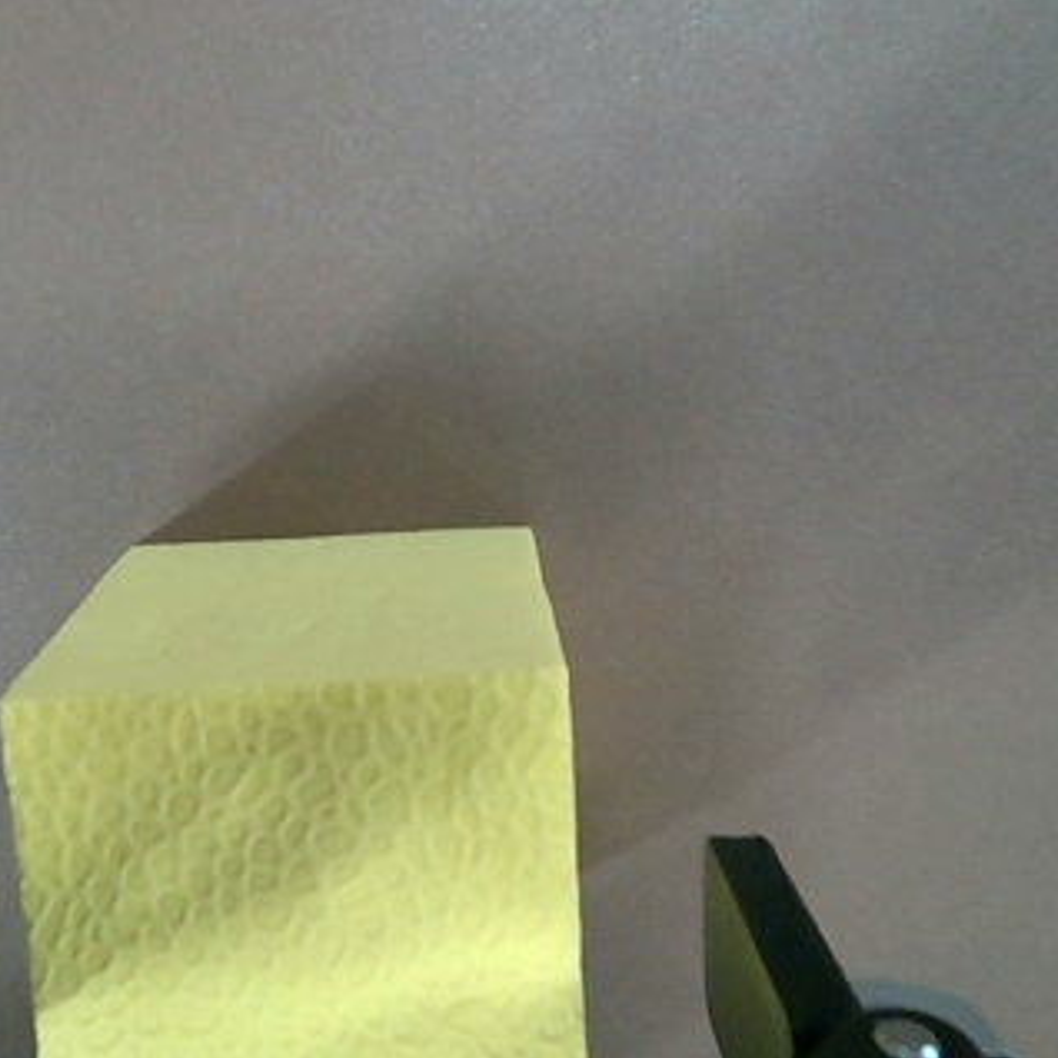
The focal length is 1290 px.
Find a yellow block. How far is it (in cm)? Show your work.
Pixel: (284, 753)
Edge pixels: (26, 884), (574, 855)
Apparent span = √((574 − 26)² + (884 − 855)²) = 549 px
Actual span ≈ 5.8 cm
Depth = focal length × actual span ÷ apparent span = 1290 × 5.8 ÷ 549 = 13.6 cm
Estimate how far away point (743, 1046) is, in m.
0.131
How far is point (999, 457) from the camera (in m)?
0.191
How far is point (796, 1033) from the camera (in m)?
0.114
